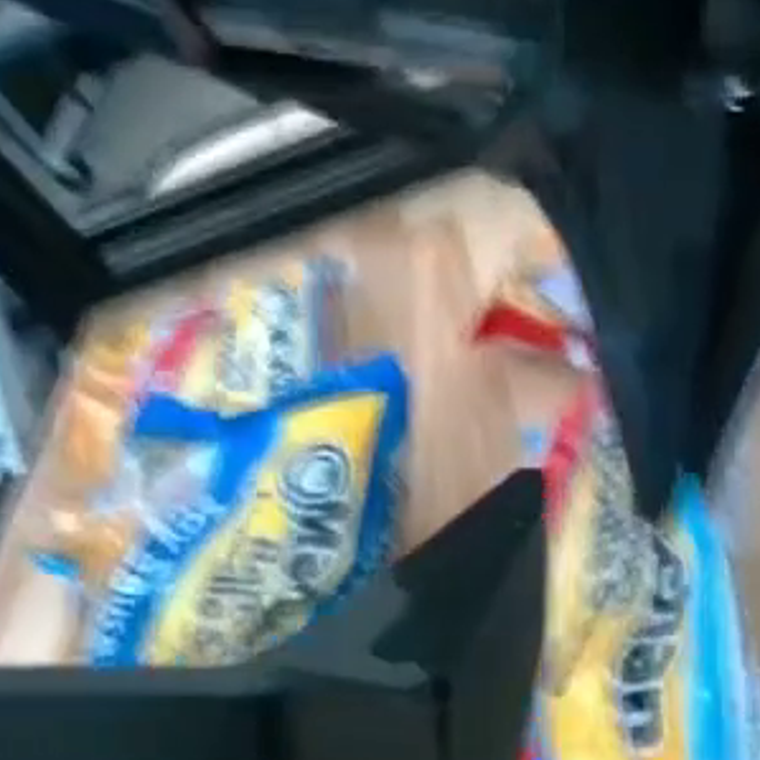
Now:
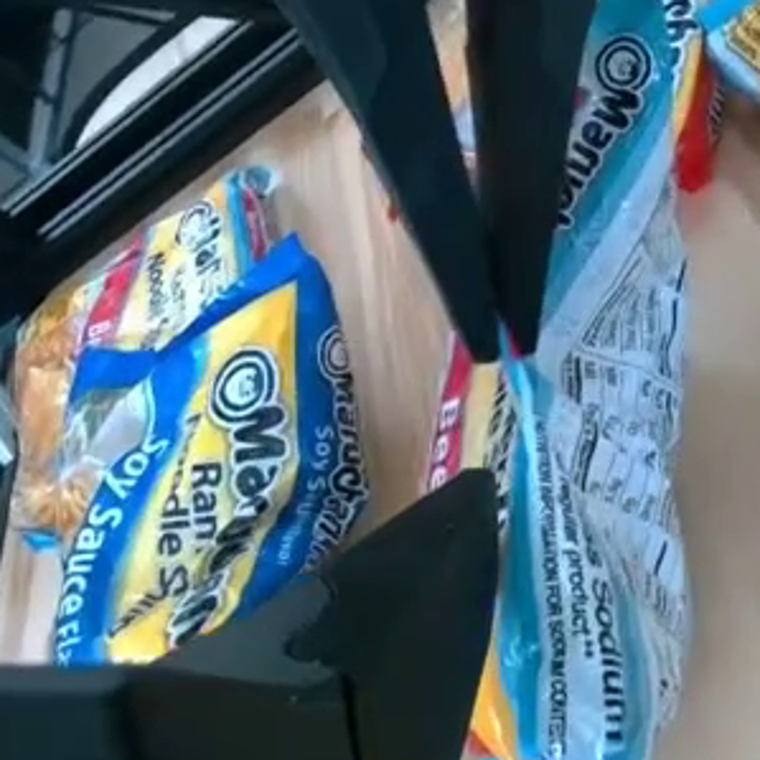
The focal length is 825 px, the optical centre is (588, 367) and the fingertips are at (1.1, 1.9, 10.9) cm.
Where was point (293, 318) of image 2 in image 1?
[377, 428]
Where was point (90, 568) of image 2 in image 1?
[130, 613]
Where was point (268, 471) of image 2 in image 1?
[322, 561]
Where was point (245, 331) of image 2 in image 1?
[327, 426]
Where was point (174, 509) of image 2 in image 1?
[224, 576]
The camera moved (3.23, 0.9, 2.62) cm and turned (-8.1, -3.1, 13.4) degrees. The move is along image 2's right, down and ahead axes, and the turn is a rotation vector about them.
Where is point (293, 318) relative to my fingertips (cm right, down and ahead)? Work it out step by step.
Match in image 1: (377, 428)
Lens distortion: small
Corrected for the turn = (377, 428) rotated by (8.1, 3.1, -13.4) degrees = (430, 354)
Parallax in x = 430 - 293 = 137 px
Pixels from centre = 430 - 588 = -158 px
Depth = (focal length × move right - pixels from centre × move ahead) / parallax = (825 × 3.23 - (-158) × 2.62) / 137 = (2664.75 - (-413.96)) / 137 = 3078.71 / 137 = 22.5 cm
Right of the camera = (x - centre x) × depth / focal length = (293 - 588) × 22.5 / 825 = -8.0 cm
Down from the camera = (y - centre y) × depth / focal length = (318 - 367) × 22.5 / 825 = -1.3 cm
Offset = (right, down, depth) - fingertips = (-8.0, -1.3, 22.5) - (1.1, 1.9, 10.9) = (-9.1, -3.2, 11.6) cm
Is that point where the fingertips would close? no
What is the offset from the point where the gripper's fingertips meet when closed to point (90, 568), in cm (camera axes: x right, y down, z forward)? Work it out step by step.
Match in image 1: (130, 613)
Lens distortion: small
Corrected for the turn = (130, 613) rotated by (8.1, 3.1, -13.4) degrees = (254, 574)
Parallax in x = 254 - 90 = 164 px
Pixels from centre = 254 - 588 = -334 px
Depth = (focal length × move right - pixels from centre × move ahead) / parallax = (825 × 3.23 - (-334) × 2.62) / 164 = (2664.75 - (-875.08)) / 164 = 3539.83 / 164 = 21.6 cm
Right of the camera ≈ -13.2 cm
Down from the camera ≈ 5.3 cm
Offset = (right, down, depth) - fingertips = (-13.2, 5.3, 21.6) - (1.1, 1.9, 10.9) = (-14.3, 3.4, 10.7) cm
Is that point where the fingertips would close? no
